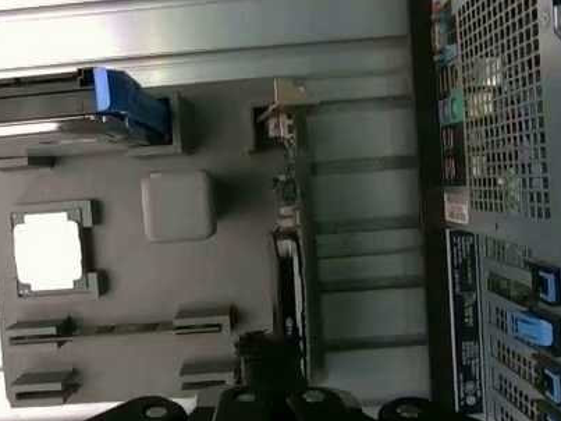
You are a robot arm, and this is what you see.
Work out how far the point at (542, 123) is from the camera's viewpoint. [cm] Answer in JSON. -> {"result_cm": 23.3}
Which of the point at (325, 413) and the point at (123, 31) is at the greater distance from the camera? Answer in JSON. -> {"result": "point at (123, 31)"}
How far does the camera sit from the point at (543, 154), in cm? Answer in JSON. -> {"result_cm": 23.3}
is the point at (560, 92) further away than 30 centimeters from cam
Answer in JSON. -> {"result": false}
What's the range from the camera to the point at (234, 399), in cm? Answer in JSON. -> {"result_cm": 11.0}
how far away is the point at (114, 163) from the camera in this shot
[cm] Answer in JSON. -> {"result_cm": 35.8}
